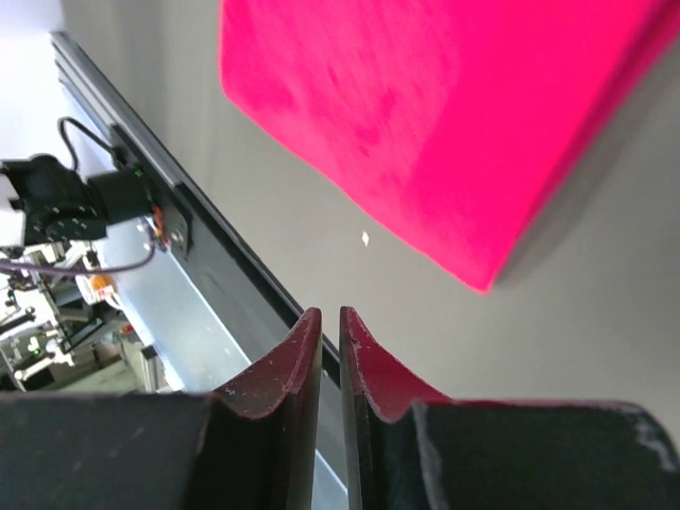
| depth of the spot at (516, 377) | 22.3 centimetres. |
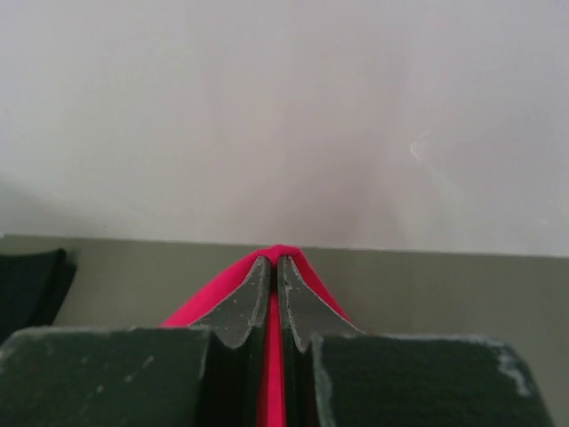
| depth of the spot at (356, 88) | 22.3 centimetres. |
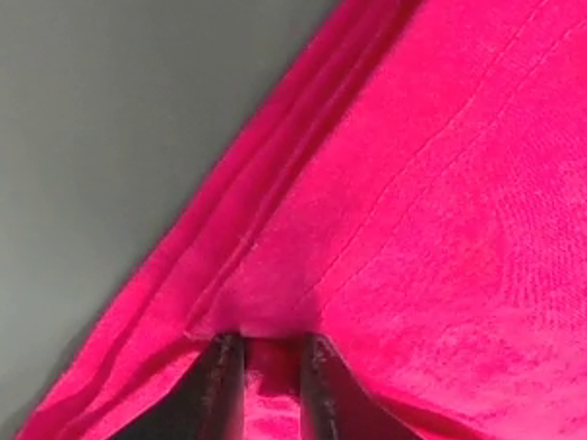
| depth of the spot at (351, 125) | 12.0 centimetres. |
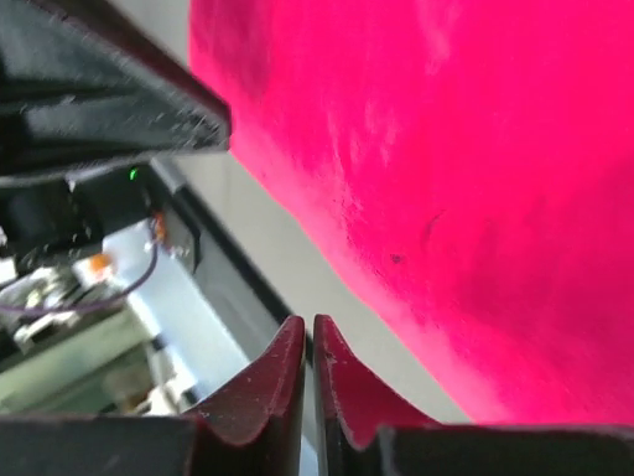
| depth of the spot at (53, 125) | 16.4 centimetres. |
